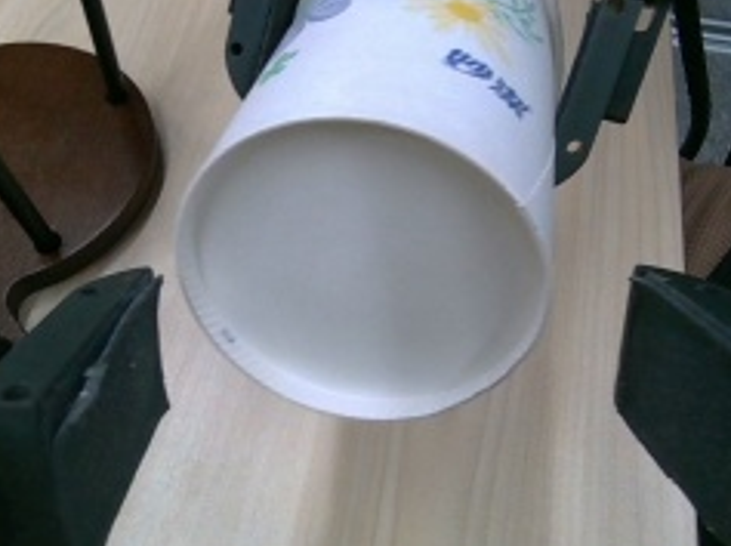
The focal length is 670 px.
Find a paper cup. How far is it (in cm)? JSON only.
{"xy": [365, 214], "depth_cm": 9.0}
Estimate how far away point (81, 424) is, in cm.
7.1
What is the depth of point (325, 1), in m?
0.115
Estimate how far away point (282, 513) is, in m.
0.183
